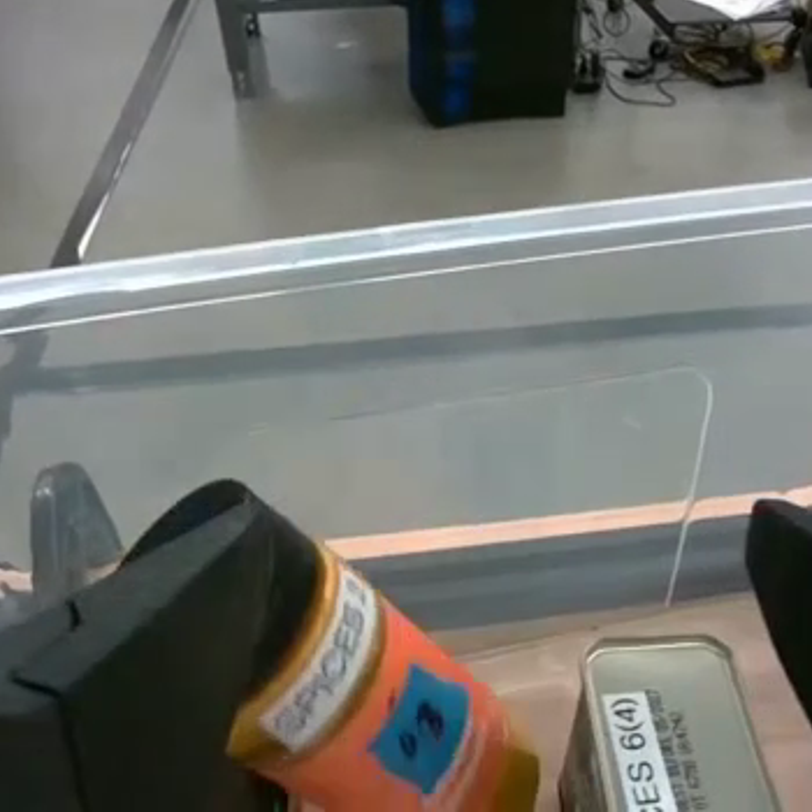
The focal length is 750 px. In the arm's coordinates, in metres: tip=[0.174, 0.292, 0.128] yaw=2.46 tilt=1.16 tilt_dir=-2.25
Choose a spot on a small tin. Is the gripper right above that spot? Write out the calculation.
Small tin: pixel (657, 720)
Spot straight below the gripper: (493, 770)
Error right in the picture ≈ 0.032 m
Error up in the picture ≈ -0.003 m
Picture right, in the arm's axes = (cos(yaw), sin(yaw)) = (cos(2.46), sin(2.46)) = (-0.777, 0.630)
Picture up, in the arm's axes = (-sin(yaw), cos(yaw)) = (-0.630, -0.777)
Move = error right × picture right + error up × picture up = 0.032 × (-0.777, 0.630) + (-0.003) × (-0.630, -0.777) = (-0.023, 0.022) m
New position = tip + move = (0.174, 0.292) + (-0.023, 0.022) = (0.151, 0.314) m
Length of the move = √((-0.023)² + 0.022²) = 0.032 m
Lined up (within 0.02 m)? 0.032 ≥ 0.02, so no
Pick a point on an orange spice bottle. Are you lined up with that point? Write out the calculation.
Orange spice bottle: pixel (370, 683)
Spot straight below the gripper: (493, 770)
Error right in the picture ≈ -0.026 m
Error up in the picture ≈ 0.006 m
Picture right, in the arm's axes = (cos(yaw), sin(yaw)) = (cos(2.46), sin(2.46)) = (-0.777, 0.630)
Picture up, in the arm's axes = (-sin(yaw), cos(yaw)) = (-0.630, -0.777)
Move = error right × picture right + error up × picture up = -0.026 × (-0.777, 0.630) + 0.006 × (-0.630, -0.777) = (0.016, -0.021) m
New position = tip + move = (0.174, 0.292) + (0.016, -0.021) = (0.190, 0.271) m
Length of the move = √(0.016² + (-0.021)²) = 0.026 m
Lined up (within 0.02 m)? 0.026 ≥ 0.02, so no
